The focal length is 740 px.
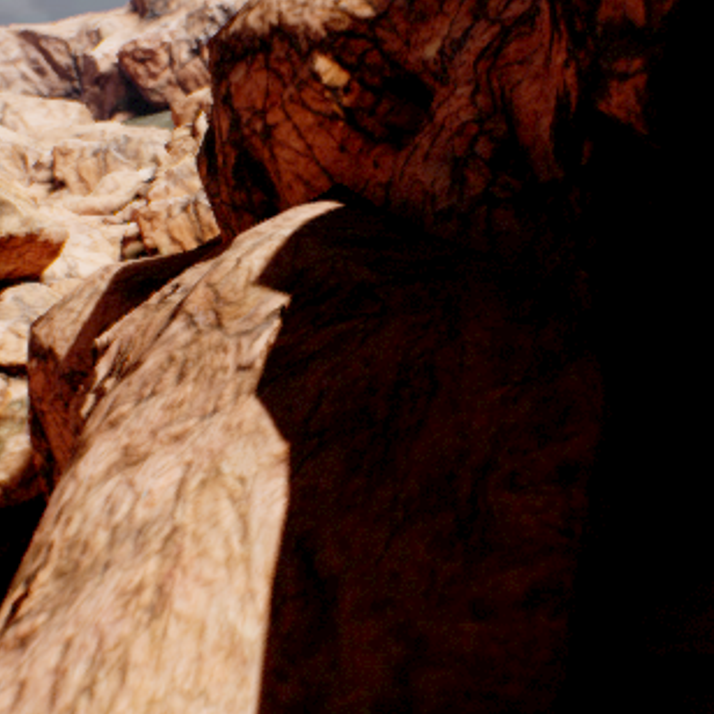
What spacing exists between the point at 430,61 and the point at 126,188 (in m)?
60.7

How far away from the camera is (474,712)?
301 inches

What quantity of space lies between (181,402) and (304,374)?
2.34 m

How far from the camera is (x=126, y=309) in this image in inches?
1053

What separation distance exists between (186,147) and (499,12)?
6137 centimetres

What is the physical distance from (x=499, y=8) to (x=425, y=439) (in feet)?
29.5

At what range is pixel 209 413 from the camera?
1141cm

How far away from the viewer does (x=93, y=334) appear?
26689mm

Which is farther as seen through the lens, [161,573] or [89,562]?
[89,562]

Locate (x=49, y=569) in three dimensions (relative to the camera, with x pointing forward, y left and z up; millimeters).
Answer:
(10681, 4133, -2817)

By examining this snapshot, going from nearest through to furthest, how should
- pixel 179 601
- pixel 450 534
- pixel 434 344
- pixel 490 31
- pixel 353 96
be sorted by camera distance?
pixel 450 534, pixel 179 601, pixel 434 344, pixel 490 31, pixel 353 96

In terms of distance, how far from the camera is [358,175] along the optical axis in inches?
678

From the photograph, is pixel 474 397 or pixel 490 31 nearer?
pixel 474 397

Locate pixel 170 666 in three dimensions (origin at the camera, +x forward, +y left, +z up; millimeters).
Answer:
(8519, 1989, -3299)

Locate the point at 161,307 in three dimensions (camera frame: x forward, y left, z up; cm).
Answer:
(1754, 451, 123)

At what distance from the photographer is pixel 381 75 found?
16.3 metres

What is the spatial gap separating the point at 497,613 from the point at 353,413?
315 cm

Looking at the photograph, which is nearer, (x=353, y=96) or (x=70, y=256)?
(x=353, y=96)

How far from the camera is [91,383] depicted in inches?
641

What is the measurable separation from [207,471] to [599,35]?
26.4 ft

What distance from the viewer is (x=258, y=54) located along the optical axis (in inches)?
724

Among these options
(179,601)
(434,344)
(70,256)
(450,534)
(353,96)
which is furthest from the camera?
(70,256)

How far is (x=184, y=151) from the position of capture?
231ft
